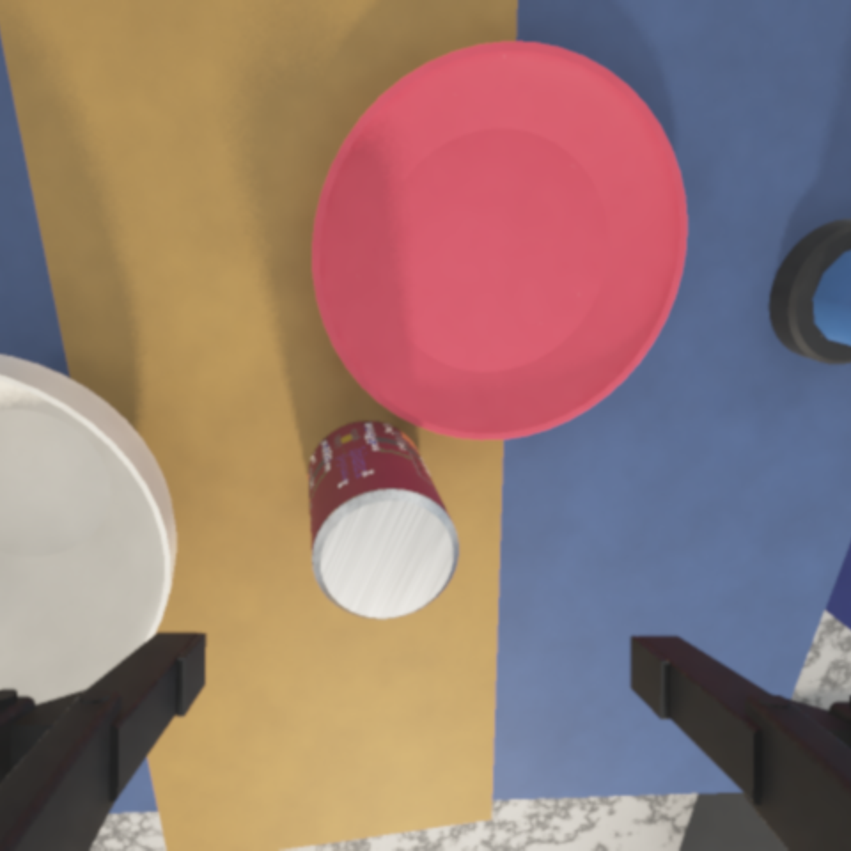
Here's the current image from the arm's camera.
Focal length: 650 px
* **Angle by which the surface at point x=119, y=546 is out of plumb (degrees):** 50
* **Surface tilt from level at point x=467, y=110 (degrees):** 21
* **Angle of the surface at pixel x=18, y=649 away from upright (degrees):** 26
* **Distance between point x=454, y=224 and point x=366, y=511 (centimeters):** 17.7
